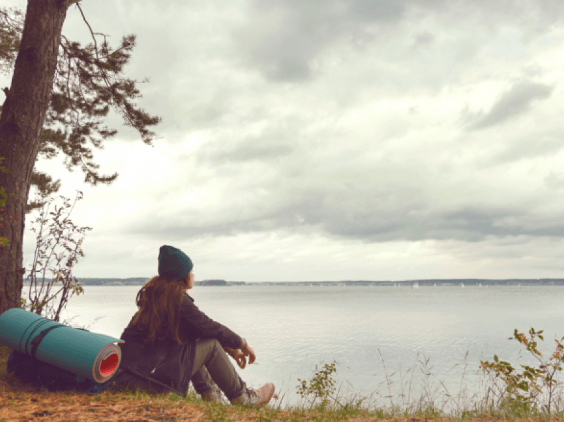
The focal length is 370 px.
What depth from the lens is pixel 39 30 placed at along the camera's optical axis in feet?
16.9

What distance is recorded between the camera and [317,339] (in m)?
27.4

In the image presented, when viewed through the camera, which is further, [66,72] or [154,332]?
[66,72]

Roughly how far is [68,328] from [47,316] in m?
4.07

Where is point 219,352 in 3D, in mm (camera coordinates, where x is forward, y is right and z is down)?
(3686, -619, 1399)

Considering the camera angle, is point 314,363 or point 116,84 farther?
point 314,363

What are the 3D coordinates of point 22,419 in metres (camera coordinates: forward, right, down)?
(2.68, -1.86, 1.49)

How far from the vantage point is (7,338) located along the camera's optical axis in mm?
3217

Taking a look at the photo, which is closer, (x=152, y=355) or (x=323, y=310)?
(x=152, y=355)

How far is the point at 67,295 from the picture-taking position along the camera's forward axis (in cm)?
636

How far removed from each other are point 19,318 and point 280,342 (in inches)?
935

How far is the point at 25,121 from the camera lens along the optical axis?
16.1ft

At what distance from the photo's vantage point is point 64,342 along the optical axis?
3092 mm

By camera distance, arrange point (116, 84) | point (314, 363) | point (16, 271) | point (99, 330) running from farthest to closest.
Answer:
point (99, 330), point (314, 363), point (116, 84), point (16, 271)

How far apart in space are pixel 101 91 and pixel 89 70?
44 centimetres

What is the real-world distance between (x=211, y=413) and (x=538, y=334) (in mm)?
3945

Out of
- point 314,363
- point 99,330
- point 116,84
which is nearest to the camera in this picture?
point 116,84

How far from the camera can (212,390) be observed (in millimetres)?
3857

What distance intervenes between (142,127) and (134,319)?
17.1ft

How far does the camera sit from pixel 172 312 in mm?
3393

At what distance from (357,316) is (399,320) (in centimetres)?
714

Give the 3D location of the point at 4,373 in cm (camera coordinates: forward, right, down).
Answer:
(357, -265, 156)

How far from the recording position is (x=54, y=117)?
821cm
